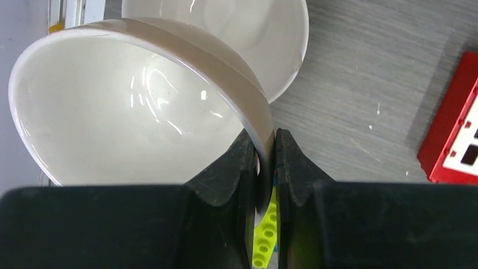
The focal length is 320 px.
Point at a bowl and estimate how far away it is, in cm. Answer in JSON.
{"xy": [136, 98], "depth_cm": 16.7}
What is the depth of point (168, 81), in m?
0.17
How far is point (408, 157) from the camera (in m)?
0.27
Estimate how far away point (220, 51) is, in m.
0.13
